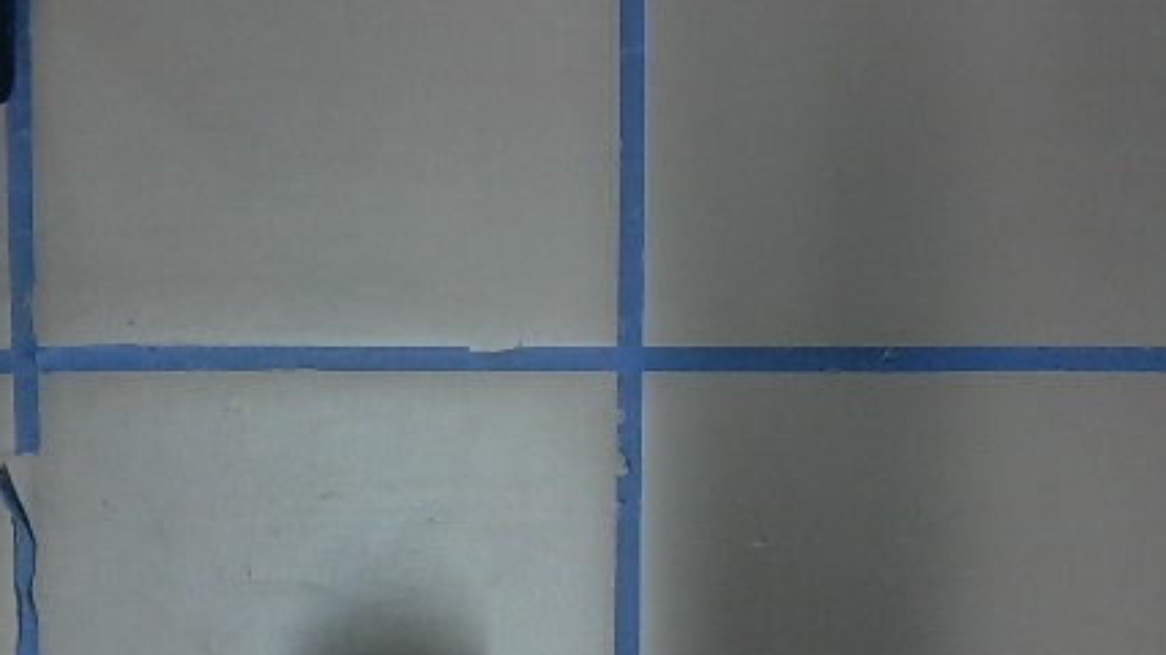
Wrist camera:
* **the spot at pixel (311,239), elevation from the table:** 0.0 centimeters
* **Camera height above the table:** 50.2 centimeters
